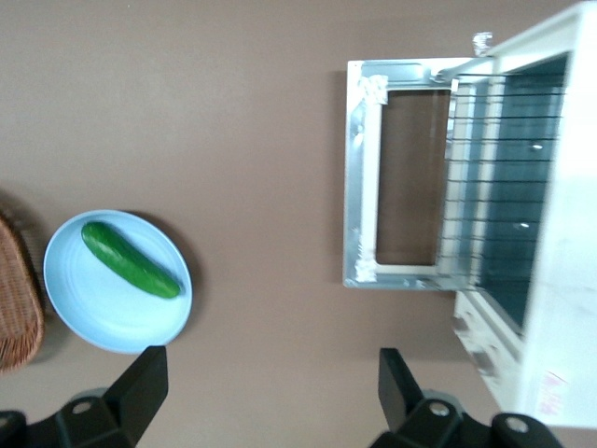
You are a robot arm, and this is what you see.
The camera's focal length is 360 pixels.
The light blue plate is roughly 221mm across.
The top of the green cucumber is 41mm above the table.
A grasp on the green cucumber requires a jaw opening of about 43mm.
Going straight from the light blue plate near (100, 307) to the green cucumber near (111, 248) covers 125mm.
